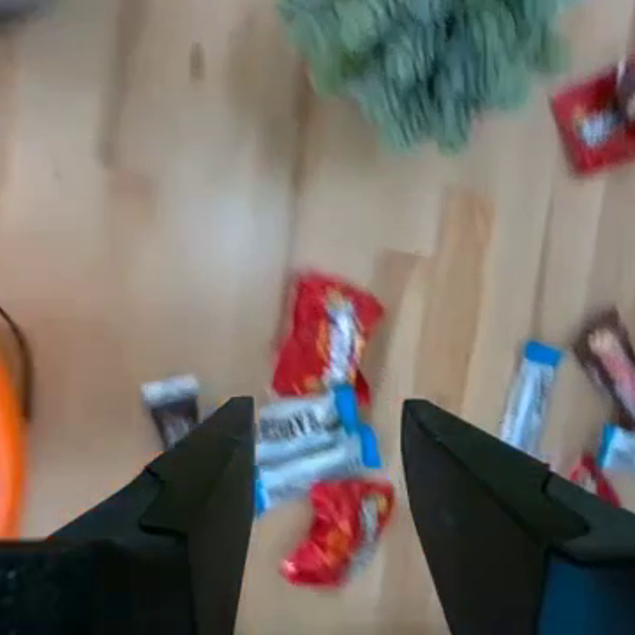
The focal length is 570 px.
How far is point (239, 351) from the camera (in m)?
0.35
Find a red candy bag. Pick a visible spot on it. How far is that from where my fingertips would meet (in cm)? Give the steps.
Where the fingertips would meet: at (331, 422), depth ≈ 11.0 cm
Red candy bag: at (353, 503), depth ≈ 36.1 cm
Ahead = object depth − fingertip depth = 36.1 − 11.0 = 25.1 cm
Right of the fingertips ≈ 3.7 cm
Down from the fingertips ≈ 9.5 cm
Straight-line distance = √(ahead² + right² + down²) = √(25.1² + 3.7² + 9.5²) = 27.1 cm
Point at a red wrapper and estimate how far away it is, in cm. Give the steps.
Position in the image: (337, 311)
Opposite edges: (320, 391), (337, 279)
Span in pixels = √((337 − 320)² + (391 − 279)²) = 113 px
True span ≈ 7.0 cm
Distance = focal length × true span ÷ span in pixels = 570 × 7.0 ÷ 113 = 35.3 cm
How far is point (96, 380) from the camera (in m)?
0.33
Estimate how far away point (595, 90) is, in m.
0.40
